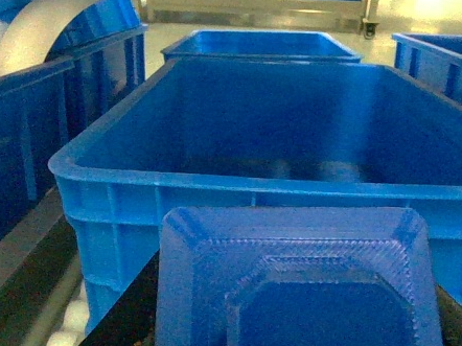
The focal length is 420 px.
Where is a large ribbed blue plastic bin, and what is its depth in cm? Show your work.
Pixel: (283, 302)
Edge pixels: (157, 303), (436, 303)
Span in the image = 436 - 157 = 279 px
Real span ≈ 4.3 cm
Distance = focal length × real span / span in the image = 420 × 4.3 / 279 = 6.5 cm
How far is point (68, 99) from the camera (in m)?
0.629
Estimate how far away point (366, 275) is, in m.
0.064
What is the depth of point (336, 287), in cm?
6.2
